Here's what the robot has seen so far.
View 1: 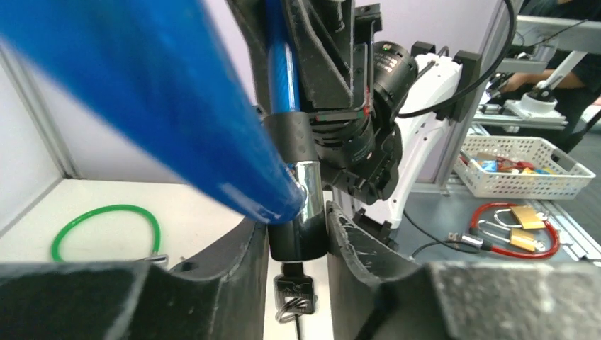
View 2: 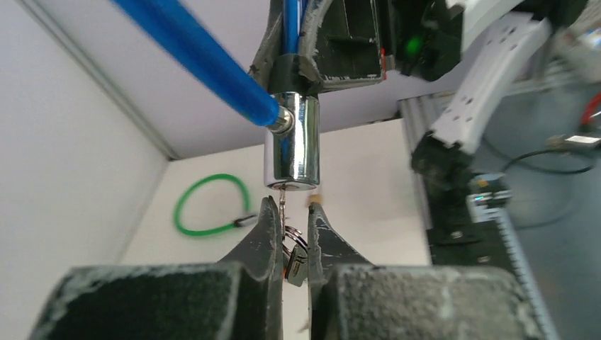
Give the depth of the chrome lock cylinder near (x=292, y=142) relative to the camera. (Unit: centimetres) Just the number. 12.8
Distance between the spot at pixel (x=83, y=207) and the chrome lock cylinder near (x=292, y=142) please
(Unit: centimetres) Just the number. 77.4
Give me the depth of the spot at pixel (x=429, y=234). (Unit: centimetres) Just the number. 53.0
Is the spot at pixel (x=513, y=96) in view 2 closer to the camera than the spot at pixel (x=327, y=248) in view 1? no
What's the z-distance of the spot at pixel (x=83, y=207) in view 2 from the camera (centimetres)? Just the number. 70.6
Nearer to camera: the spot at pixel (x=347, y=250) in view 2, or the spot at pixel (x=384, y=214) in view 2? spot at pixel (x=347, y=250) in view 2
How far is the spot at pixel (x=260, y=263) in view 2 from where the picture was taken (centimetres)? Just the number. 7.6
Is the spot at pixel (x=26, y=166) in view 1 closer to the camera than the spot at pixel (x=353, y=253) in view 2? no
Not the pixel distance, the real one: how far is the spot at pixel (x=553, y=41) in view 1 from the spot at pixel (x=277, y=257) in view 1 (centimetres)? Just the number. 96.6
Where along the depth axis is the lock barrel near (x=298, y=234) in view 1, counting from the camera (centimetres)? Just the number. 11.4
